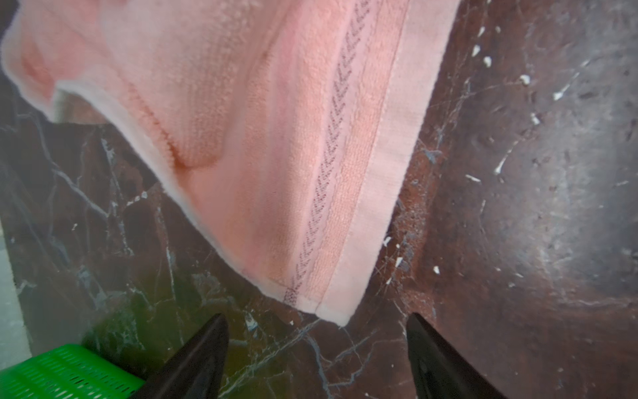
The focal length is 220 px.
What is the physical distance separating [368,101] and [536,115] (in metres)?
0.064

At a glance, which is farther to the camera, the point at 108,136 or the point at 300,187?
the point at 108,136

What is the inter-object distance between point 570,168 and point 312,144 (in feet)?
0.339

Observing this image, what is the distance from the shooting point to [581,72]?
8.0 cm

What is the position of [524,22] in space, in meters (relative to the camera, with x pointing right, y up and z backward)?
(0.076, 0.061, -0.082)

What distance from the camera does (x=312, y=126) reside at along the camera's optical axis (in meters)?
0.109

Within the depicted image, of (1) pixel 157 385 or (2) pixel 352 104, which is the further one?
(2) pixel 352 104

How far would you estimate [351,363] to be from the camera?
0.437ft

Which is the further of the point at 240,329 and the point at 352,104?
the point at 240,329

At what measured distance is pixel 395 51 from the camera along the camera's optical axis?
3.67 inches

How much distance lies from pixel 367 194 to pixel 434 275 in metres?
0.049

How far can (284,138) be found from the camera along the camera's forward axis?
115 mm

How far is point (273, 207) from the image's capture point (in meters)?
0.127

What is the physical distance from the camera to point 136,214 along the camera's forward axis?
0.587 feet

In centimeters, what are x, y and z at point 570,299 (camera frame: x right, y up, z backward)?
(10.4, -3.9, -9.2)

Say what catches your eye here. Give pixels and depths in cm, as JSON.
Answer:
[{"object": "pink towel", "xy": [258, 138], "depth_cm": 11.9}]

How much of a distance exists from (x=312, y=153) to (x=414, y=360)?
0.093 m

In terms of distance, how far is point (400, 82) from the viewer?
0.313ft
